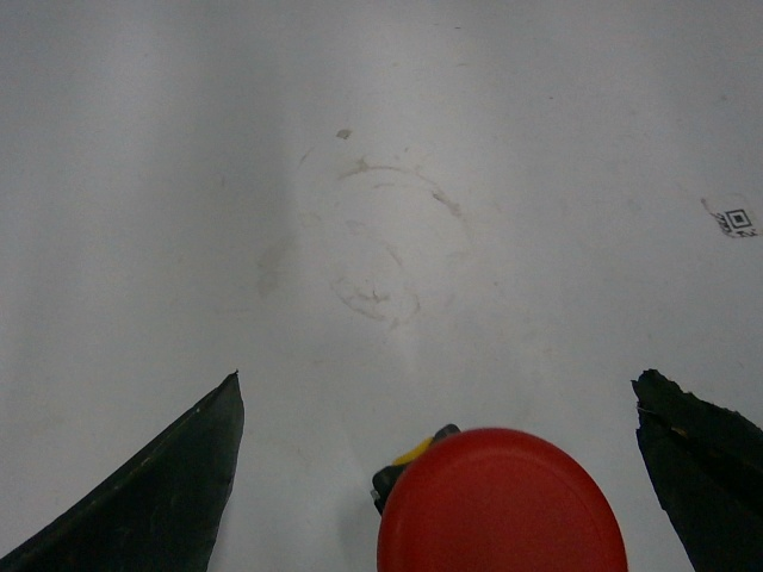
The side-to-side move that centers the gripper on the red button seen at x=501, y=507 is 0.8 cm to the right.
